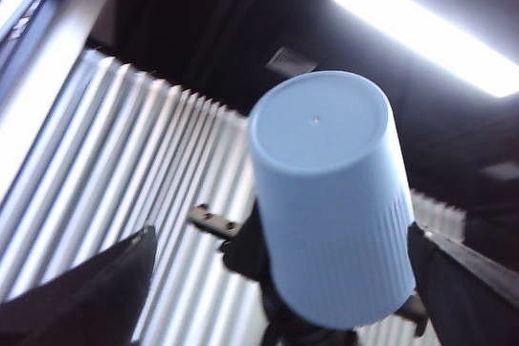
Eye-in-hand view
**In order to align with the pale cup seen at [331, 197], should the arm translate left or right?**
right

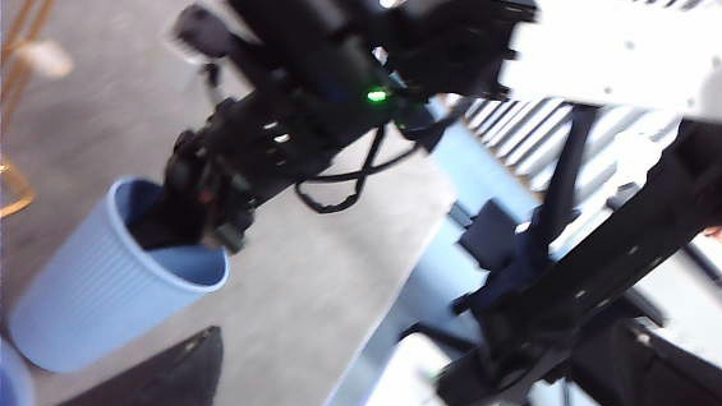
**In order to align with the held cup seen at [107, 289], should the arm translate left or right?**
left

